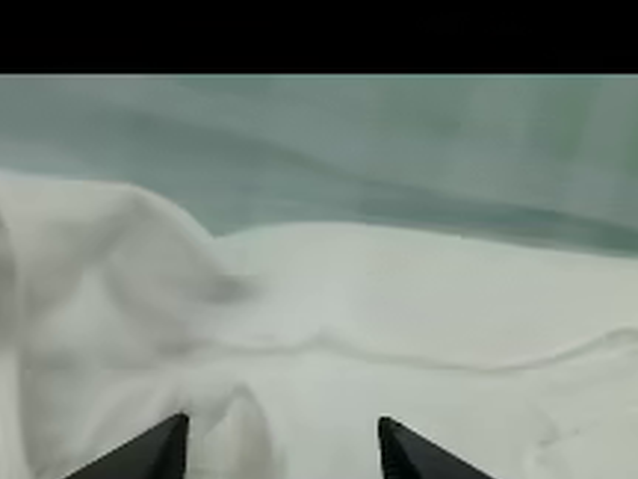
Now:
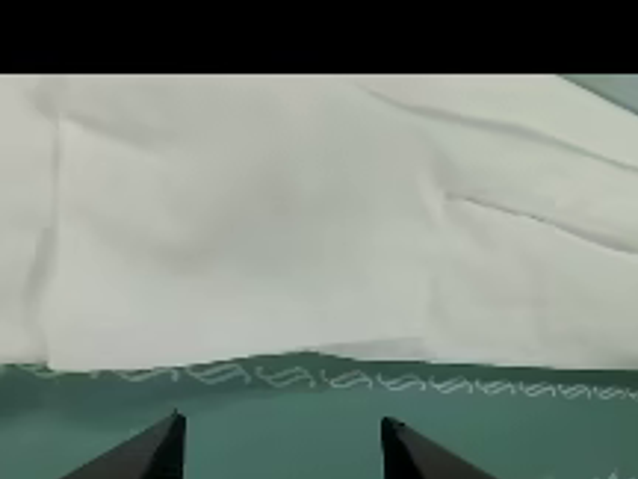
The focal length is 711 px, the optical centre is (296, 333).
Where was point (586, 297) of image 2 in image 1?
[622, 438]
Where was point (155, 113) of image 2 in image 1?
[258, 439]
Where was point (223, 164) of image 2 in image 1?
[322, 460]
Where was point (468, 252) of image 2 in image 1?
[533, 444]
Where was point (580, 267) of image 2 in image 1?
[625, 414]
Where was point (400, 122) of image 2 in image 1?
[502, 345]
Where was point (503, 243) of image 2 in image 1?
[566, 422]
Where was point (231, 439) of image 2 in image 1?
out of view
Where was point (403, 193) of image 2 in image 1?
[488, 414]
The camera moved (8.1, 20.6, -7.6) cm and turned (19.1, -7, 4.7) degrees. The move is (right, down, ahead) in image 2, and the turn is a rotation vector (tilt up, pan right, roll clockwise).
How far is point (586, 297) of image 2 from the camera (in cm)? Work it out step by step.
Match in image 1: (622, 438)
Lens distortion: small
Without the rotation = (622, 438) rotated by (-19.1, 7, -4.7) degrees = (800, 683)
Disparity in y = 683 - 297 = 386 px
Pixels from centre = 683 - 333 = 350 px
Depth = (focal length * move down - pixels from centre * move ahead) / disparity = (711 * 20.6 - 350 * (-7.6)) / 386 = (14646.6 - (-2660)) / 386 = 17306.6 / 386 = 44.8 cm
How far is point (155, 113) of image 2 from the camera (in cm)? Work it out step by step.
Match in image 1: (258, 439)
Lens distortion: small
Without the rotation = (258, 439) rotated by (-19.1, 7, -4.7) degrees = (367, 704)
Disparity in y = 704 - 113 = 591 px
Pixels from centre = 704 - 333 = 371 px
Depth = (focal length * move down - pixels from centre * move ahead) / disparity = (711 * 20.6 - 371 * (-7.6)) / 591 = (14646.6 - (-2819.6)) / 591 = 17466.2 / 591 = 29.6 cm
